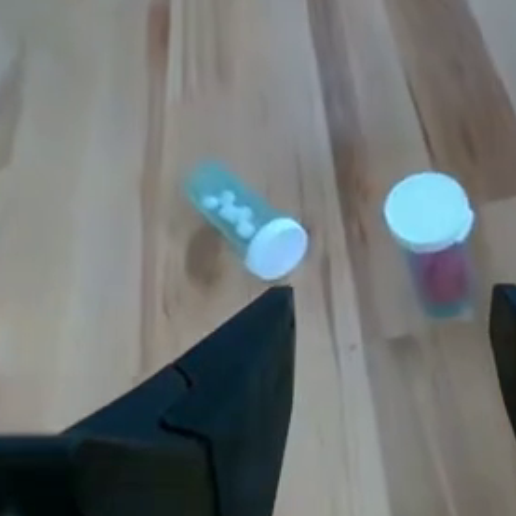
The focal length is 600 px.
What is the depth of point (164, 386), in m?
0.068
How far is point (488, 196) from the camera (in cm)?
25.8
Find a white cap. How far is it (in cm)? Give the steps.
Location: (427, 205)
Endpoints: (387, 227), (466, 197)
Span in the image = √((466 − 387)² + (227 − 197)²) = 85 px
Real span ≈ 2.6 cm
Distance = focal length × real span ÷ span in the image = 600 × 2.6 ÷ 85 = 18.4 cm
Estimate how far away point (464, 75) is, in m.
0.299
